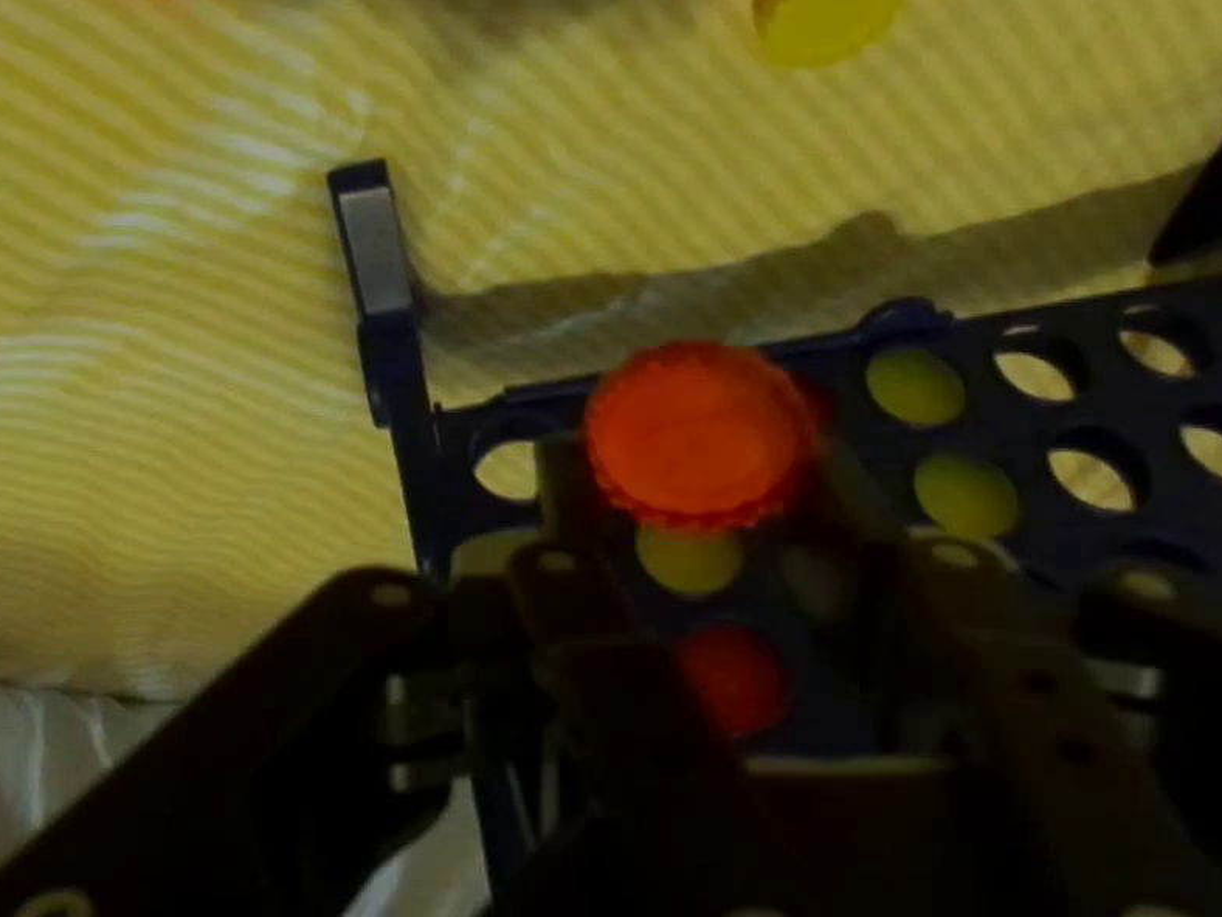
**Find the true width of the orange-red disc at (695, 425).**
~3.1 cm

**Quick one: the orange-red disc at (695, 425) or the yellow disc at (827, 3), which is farther out from the camera?**
The yellow disc

**I need the actual distance from the yellow disc at (827, 3) to the orange-red disc at (695, 425), not the on-screen one.**
~13.6 cm

